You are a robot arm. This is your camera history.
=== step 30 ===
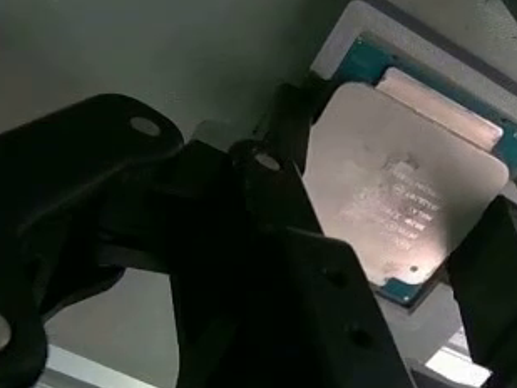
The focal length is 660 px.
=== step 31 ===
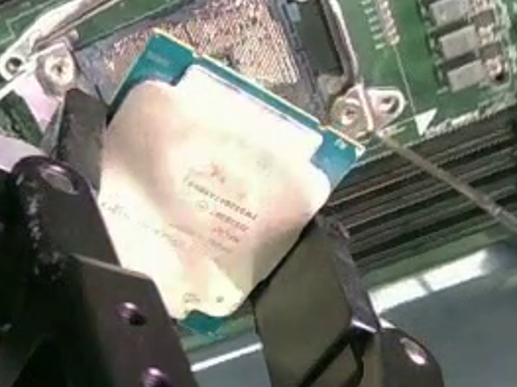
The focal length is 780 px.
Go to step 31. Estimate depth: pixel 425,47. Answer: 9.2 in
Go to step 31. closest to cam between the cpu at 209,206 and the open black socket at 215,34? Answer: the cpu
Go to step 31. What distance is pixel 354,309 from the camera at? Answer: 5.1 in
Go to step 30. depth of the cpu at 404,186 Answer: 5.6 in
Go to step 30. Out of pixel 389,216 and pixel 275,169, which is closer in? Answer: pixel 275,169
